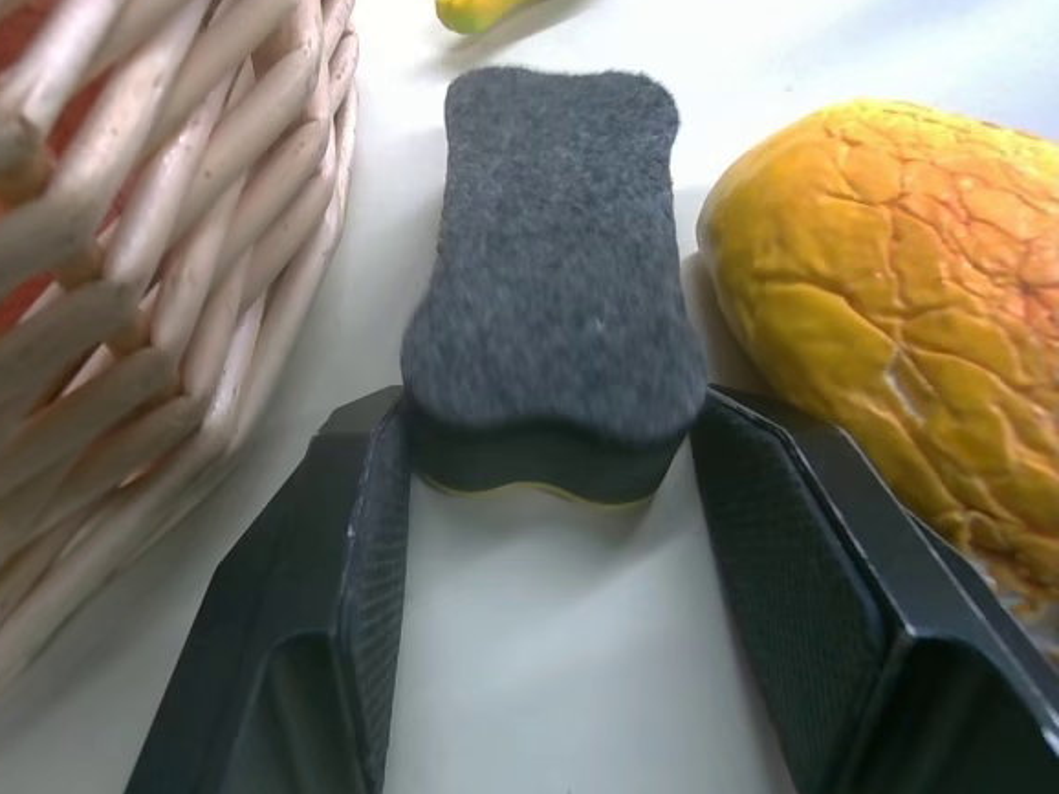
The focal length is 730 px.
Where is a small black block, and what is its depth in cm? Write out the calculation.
Pixel: (556, 285)
Edge pixels: (431, 278), (681, 291)
Size in pixels = sqrt((681 - 431)^2 + (291 - 278)^2) = 250 px
Real size ≈ 3.2 cm
Depth = focal length * real size / size in pixels = 730 * 3.2 / 250 = 9.3 cm
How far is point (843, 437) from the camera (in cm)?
7.7
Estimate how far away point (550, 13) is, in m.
0.168
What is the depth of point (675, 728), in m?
0.084
